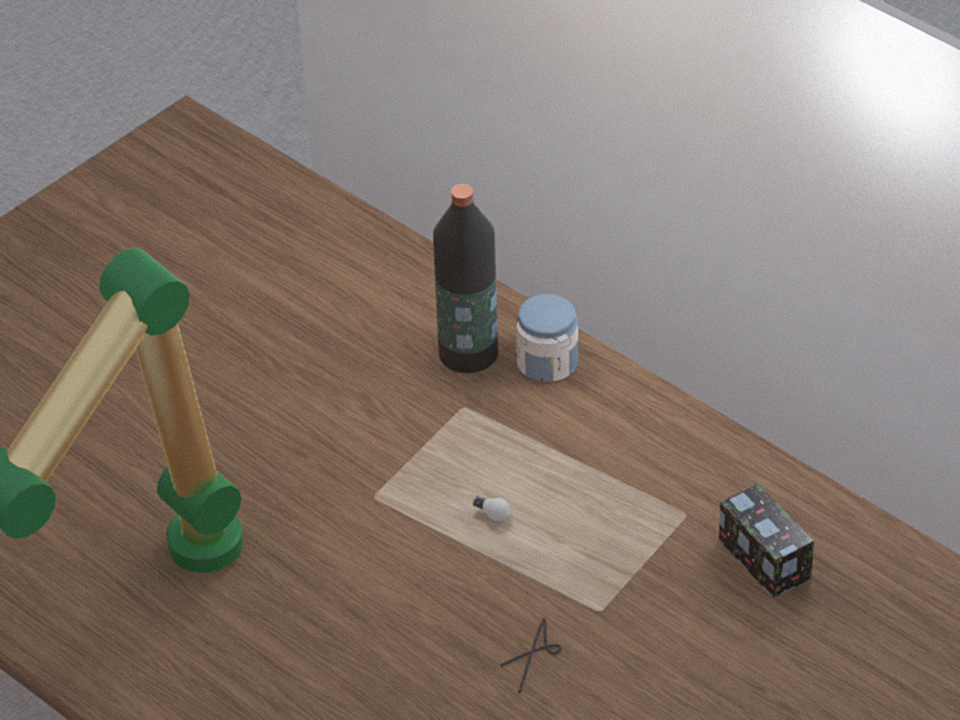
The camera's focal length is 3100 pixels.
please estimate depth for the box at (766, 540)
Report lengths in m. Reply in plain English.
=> Roughly 4.16 m.
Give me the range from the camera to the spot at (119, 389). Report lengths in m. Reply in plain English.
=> Its depth is about 4.51 m.
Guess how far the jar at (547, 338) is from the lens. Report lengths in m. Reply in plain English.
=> Close to 4.44 m.
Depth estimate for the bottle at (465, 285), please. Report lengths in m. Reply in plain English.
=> Its depth is about 4.40 m.
